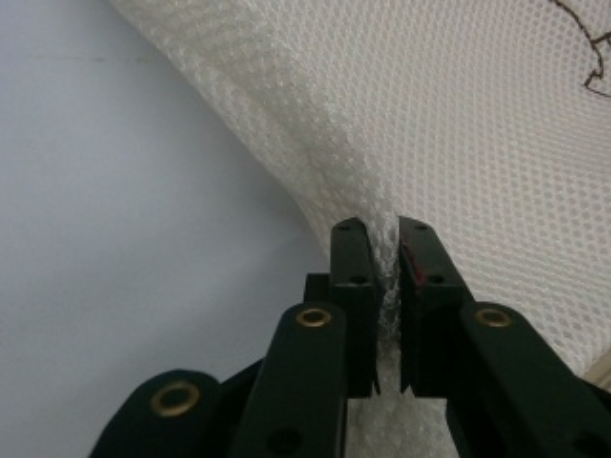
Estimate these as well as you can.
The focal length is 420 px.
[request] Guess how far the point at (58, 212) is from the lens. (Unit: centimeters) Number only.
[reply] 12.9
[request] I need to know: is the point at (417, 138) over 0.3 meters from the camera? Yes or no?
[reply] No
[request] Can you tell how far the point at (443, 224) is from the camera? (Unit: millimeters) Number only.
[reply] 142
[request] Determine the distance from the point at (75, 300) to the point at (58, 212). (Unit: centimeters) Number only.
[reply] 2.8
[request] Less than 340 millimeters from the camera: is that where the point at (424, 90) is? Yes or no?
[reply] Yes
